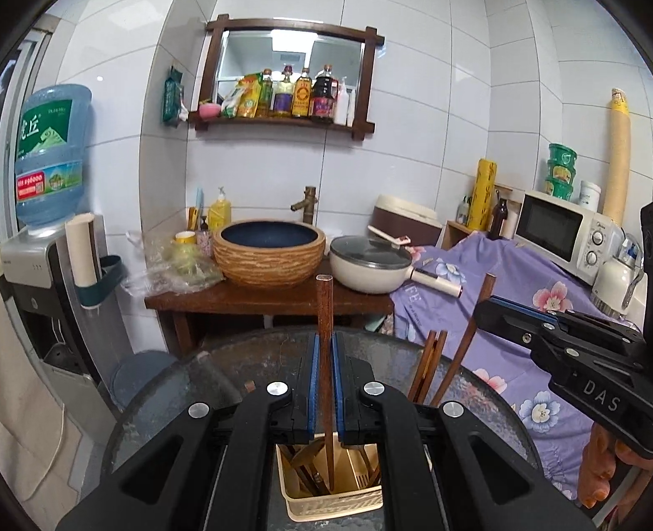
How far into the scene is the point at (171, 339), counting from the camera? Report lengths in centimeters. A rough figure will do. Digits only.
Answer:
80
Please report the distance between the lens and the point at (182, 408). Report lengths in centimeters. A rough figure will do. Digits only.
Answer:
35
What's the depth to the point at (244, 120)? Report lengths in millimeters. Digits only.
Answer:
823
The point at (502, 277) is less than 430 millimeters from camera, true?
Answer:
no
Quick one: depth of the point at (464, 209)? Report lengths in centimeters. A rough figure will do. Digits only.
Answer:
115
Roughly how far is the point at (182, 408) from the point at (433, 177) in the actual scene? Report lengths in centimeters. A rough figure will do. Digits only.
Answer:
130
